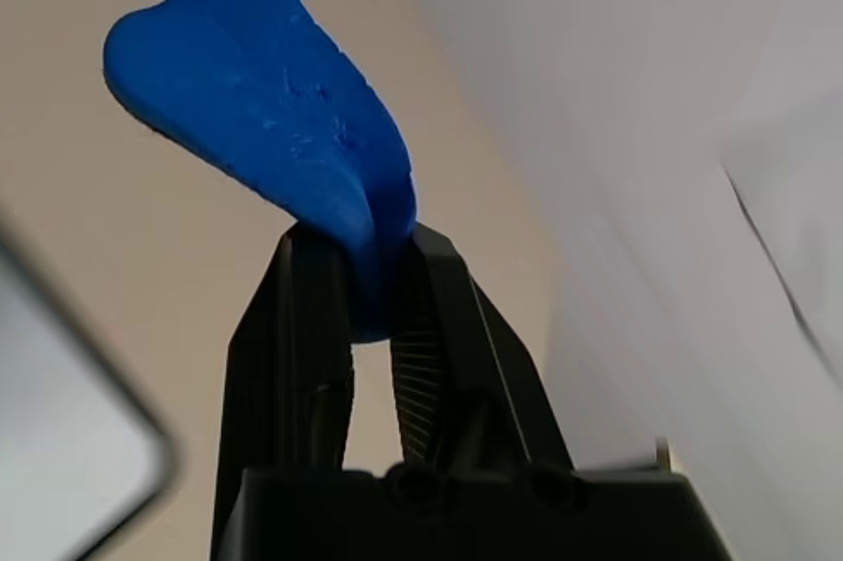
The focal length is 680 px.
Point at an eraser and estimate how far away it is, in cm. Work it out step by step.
Position in the image: (268, 109)
Opposite edges: (165, 0), (406, 241)
Apparent span = √((406 − 165)² + (241 − 0)²) = 341 px
True span ≈ 5.9 cm
Depth = focal length × true span ÷ apparent span = 680 × 5.9 ÷ 341 = 11.8 cm
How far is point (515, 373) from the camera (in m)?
0.09
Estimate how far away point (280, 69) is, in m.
0.12
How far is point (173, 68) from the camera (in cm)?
11.2
